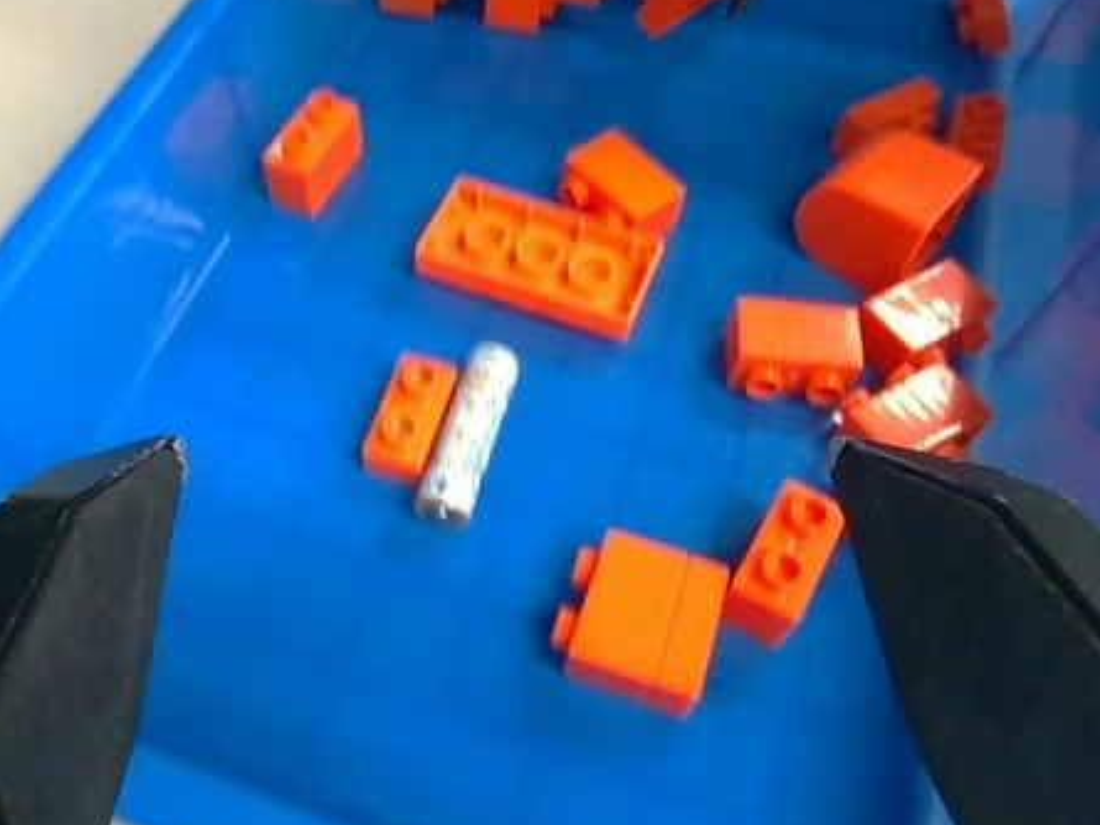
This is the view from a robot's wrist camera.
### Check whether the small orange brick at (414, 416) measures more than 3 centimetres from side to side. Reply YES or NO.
NO

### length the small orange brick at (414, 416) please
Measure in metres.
0.030 metres

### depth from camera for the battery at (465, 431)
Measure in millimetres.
223 millimetres

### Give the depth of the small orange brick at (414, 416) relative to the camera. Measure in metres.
0.225 metres

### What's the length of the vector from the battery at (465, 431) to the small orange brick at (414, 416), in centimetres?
1.2 centimetres

